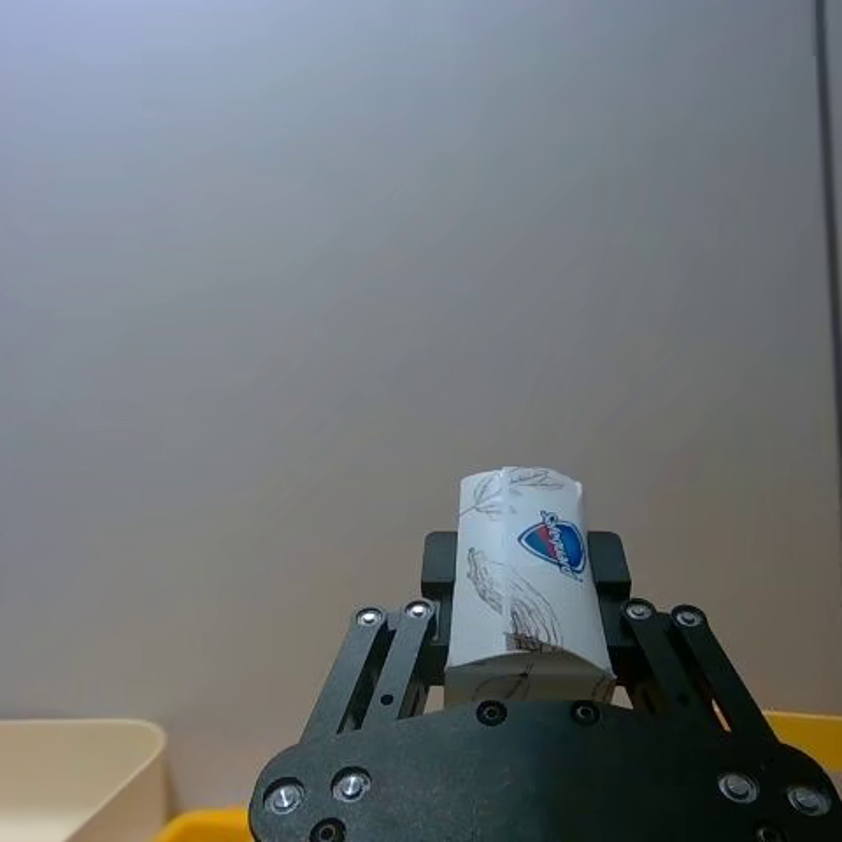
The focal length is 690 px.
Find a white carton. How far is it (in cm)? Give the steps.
Pixel: (523, 588)
Opposite edges: (454, 586), (593, 582)
Span in pixels = √((593 - 454)² + (586 - 582)²) = 139 px
Physical span ≈ 3.1 cm
Distance from the camera = focal length × physical span / span in pixels = 690 × 3.1 / 139 = 15.4 cm
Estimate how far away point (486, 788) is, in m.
0.109
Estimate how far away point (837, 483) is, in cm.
39.5
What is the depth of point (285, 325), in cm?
45.0
